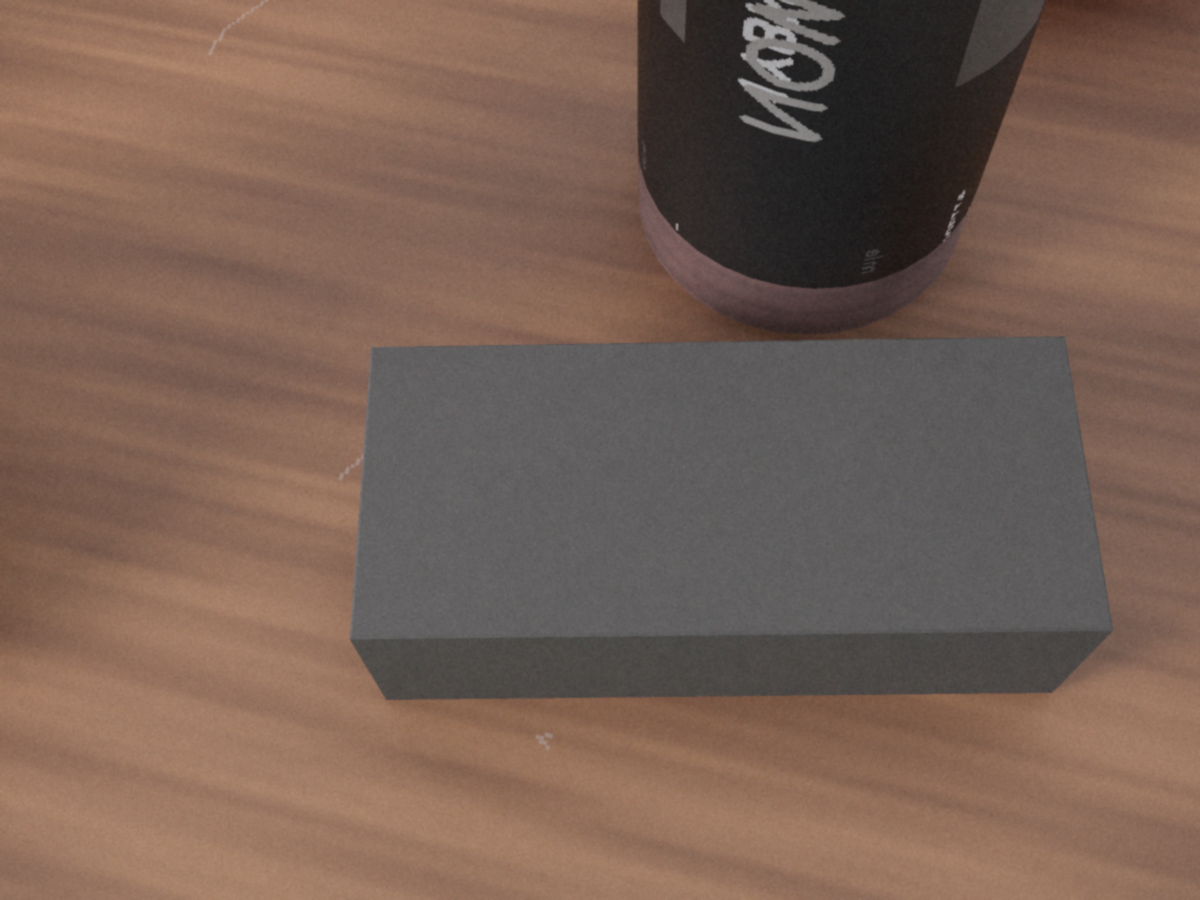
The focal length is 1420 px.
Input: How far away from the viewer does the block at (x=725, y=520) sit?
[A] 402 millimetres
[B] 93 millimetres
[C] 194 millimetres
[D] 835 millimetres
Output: C
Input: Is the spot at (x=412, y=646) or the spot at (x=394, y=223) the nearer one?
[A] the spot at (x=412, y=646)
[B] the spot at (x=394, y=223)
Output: A
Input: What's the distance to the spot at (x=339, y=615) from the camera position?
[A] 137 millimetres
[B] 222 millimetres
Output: B
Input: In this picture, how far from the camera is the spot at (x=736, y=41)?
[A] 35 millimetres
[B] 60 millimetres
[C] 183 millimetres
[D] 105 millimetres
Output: C
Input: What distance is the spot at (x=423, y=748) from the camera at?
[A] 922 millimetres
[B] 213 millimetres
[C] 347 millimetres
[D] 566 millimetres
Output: B
